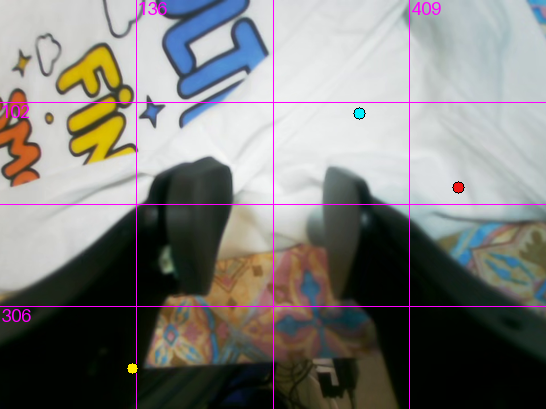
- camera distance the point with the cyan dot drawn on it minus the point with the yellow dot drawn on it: 4.4in
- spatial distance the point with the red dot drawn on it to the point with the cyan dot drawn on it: 2.7in
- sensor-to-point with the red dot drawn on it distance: 6.8in
